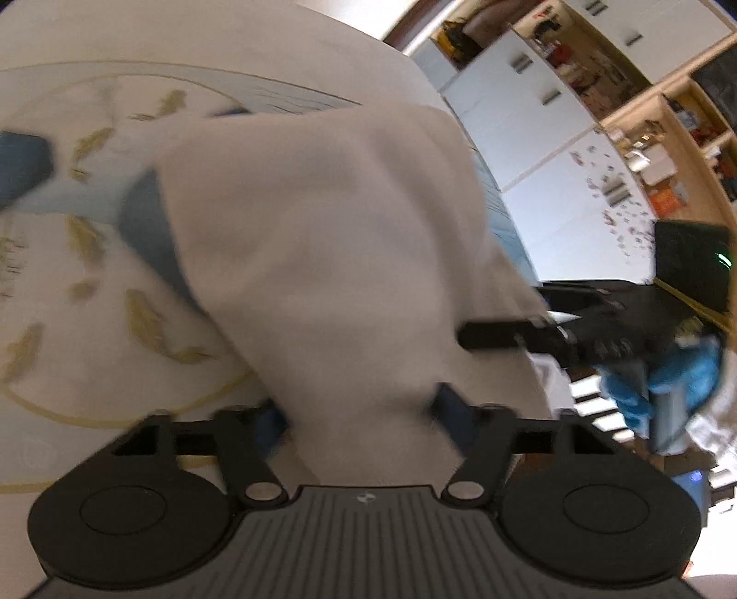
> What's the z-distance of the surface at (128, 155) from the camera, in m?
Approximately 0.133 metres
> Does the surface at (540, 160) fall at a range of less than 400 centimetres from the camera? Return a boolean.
True
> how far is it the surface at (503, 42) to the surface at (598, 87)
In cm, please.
Approximately 73.6 centimetres
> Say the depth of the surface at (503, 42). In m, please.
Approximately 1.759 metres
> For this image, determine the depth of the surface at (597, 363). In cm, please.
Approximately 15.4 centimetres
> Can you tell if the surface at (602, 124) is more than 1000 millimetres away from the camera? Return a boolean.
True
